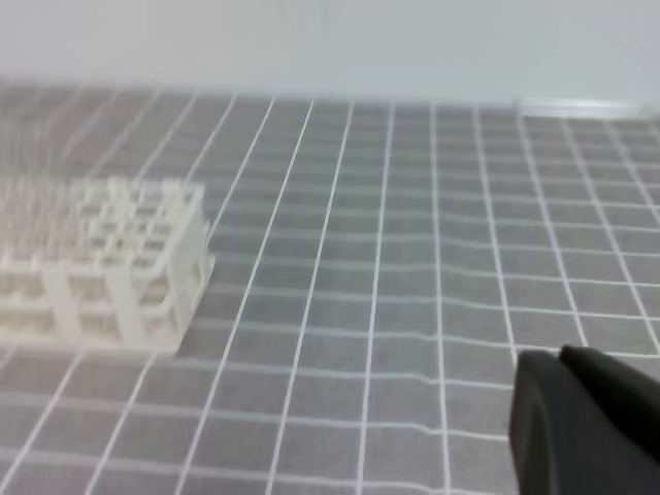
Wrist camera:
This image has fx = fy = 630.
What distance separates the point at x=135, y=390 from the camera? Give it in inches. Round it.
It's 15 inches away.
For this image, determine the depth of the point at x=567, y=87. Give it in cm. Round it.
Maybe 71 centimetres.
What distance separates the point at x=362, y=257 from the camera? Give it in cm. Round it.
I'd say 50 centimetres.
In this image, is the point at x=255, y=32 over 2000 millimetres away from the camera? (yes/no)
no
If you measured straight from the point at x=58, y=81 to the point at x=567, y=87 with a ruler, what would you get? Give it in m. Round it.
It's about 0.61 metres.
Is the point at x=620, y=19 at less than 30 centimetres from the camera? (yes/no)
no
